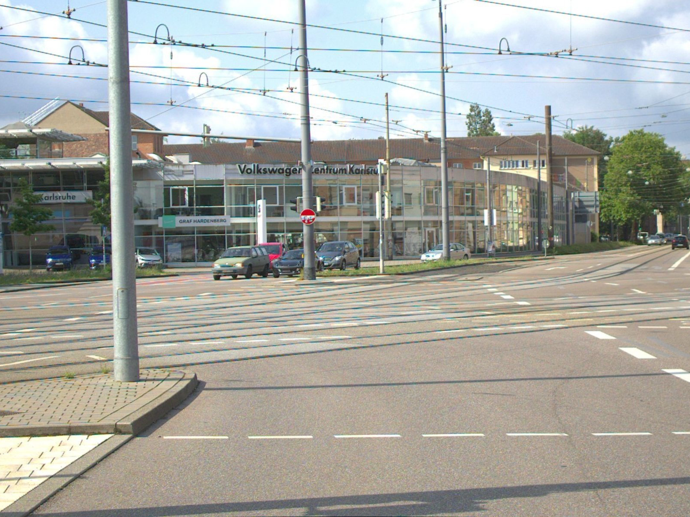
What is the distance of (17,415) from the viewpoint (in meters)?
12.5

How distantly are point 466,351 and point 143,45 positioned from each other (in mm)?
7193

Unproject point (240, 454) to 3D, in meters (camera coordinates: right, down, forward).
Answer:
(-0.77, 1.45, 10.97)

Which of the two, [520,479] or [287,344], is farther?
[287,344]

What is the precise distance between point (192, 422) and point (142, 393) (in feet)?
4.54

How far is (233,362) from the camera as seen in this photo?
62.4 ft

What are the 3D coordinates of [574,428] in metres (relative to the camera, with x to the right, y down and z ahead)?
(1.96, 1.45, 12.64)

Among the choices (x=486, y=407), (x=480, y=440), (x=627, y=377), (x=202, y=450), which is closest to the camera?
(x=202, y=450)

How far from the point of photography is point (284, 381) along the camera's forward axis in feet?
54.7

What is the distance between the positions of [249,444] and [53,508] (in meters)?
2.92

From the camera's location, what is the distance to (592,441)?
38.7 feet

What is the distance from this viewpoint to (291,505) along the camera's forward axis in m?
8.79

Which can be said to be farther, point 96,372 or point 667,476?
point 96,372

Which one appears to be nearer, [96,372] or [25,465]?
[25,465]

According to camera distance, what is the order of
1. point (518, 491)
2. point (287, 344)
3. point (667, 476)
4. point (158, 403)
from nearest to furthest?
1. point (518, 491)
2. point (667, 476)
3. point (158, 403)
4. point (287, 344)

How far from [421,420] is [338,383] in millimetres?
3437

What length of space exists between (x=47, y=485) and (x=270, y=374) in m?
7.94

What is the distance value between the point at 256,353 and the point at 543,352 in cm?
394

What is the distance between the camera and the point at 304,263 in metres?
62.8

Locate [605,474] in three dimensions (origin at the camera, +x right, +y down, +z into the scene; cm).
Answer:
(178, 146, 1010)

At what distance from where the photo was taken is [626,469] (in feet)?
34.1

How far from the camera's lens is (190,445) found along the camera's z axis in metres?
11.4

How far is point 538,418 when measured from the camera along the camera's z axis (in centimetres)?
1347
